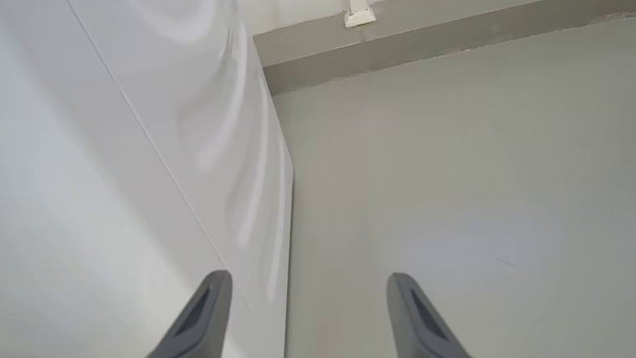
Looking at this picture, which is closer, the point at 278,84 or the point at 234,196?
the point at 234,196

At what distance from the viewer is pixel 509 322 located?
0.408 metres

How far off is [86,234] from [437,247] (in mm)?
411

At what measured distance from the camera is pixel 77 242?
8.59 inches

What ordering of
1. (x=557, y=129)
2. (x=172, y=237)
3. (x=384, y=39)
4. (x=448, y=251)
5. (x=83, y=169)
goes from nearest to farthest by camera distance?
(x=83, y=169) → (x=172, y=237) → (x=448, y=251) → (x=557, y=129) → (x=384, y=39)

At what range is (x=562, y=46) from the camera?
824 mm

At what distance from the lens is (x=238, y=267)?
338 millimetres

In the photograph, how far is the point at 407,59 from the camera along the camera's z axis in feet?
2.984

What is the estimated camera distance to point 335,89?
90.8 cm

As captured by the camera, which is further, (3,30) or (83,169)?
(83,169)

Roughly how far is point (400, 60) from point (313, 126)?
0.864 feet

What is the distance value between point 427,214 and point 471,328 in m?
0.180

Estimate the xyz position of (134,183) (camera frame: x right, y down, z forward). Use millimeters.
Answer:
(-100, 2, 212)

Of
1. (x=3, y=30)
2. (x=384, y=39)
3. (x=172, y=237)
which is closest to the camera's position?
(x=3, y=30)

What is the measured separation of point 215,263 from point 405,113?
565mm

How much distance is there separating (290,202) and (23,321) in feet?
1.260

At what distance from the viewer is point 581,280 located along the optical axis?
0.427m

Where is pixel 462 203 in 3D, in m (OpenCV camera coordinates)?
(0.199, 0.035, 0.558)

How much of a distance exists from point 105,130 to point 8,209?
0.073 metres

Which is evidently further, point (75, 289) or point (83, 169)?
point (75, 289)

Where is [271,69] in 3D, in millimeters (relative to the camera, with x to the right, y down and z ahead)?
(-103, -241, 905)

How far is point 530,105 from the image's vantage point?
2.281 ft

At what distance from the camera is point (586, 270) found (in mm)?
435
